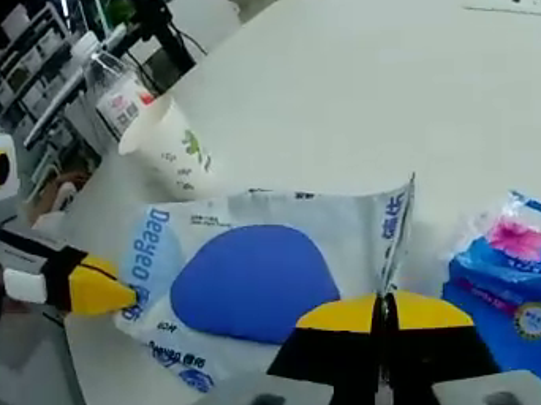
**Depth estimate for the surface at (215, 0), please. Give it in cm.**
Roughly 181.3 centimetres from the viewpoint.

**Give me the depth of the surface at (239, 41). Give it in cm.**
54.5 centimetres.

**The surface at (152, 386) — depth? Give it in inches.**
About 8.3 inches from the camera.

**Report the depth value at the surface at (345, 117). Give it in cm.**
Its depth is about 26.3 centimetres.

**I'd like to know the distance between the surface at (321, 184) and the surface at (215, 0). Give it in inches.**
Around 80.1 inches, point to point.

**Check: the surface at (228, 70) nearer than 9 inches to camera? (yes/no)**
no

